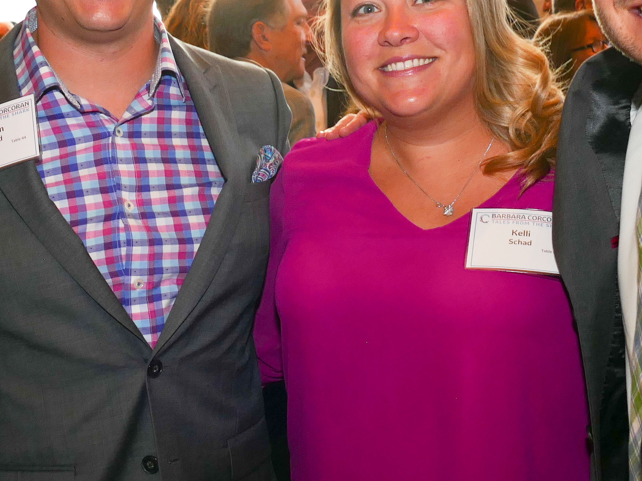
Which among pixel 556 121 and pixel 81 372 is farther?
pixel 556 121

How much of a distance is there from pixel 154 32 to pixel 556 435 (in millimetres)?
980

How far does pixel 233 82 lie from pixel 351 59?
8.8 inches

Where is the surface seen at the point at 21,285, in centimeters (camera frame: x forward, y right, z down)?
(162, -45, 7)

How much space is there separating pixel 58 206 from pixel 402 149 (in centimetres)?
68

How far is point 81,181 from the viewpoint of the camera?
5.66ft

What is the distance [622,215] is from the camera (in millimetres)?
1623

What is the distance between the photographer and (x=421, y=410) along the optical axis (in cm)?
181

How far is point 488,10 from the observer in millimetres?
2029

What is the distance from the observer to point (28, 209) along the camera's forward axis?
1630mm

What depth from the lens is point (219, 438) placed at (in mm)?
1715

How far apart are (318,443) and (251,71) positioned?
70cm

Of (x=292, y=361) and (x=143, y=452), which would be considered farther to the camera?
(x=292, y=361)

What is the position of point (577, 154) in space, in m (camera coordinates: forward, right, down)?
(1.66, 0.38, -0.13)

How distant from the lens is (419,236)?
6.12 ft

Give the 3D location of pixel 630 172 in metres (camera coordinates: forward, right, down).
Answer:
(1.63, 0.45, -0.10)

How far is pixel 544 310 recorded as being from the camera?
1786 mm

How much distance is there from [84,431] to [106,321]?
0.55 feet

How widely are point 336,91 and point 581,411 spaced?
1496mm

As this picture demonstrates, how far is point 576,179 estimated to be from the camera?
1.64 metres
